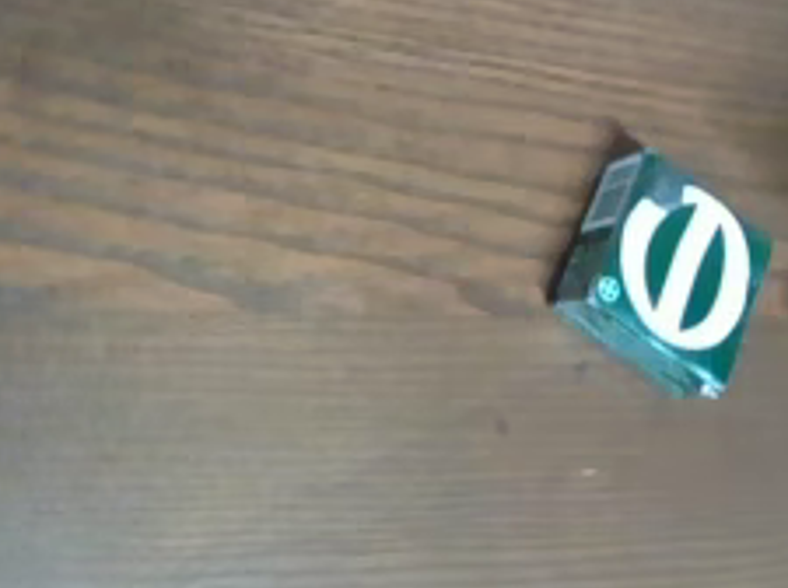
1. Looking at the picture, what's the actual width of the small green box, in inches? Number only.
2.5
